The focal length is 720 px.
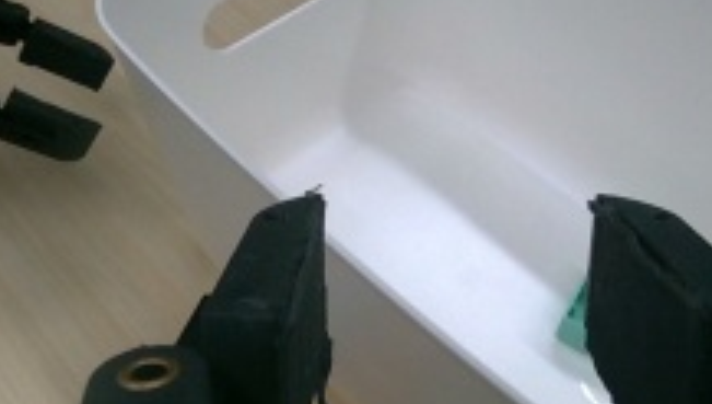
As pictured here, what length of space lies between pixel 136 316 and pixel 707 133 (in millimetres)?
268

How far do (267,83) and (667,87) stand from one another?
0.182 meters

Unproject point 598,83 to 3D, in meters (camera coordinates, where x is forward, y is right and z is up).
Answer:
(0.324, 0.113, 0.055)

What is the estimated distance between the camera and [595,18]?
0.304 metres

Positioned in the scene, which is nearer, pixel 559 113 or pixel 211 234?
pixel 211 234

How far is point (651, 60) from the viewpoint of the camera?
296 mm

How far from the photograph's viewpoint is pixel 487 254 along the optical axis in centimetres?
34.8

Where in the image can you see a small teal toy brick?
(572, 313)

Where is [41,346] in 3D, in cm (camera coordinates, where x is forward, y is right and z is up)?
(33.1, -14.2, -6.6)

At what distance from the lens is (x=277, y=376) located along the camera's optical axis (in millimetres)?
71

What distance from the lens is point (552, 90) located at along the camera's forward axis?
1.139 feet

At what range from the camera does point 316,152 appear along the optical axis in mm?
387

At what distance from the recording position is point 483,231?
1.167 feet

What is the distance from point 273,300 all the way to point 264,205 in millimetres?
135

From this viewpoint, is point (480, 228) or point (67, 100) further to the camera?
point (67, 100)

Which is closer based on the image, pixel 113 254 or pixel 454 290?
pixel 454 290

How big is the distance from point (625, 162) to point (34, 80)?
1.119ft

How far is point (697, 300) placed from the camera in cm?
7.1
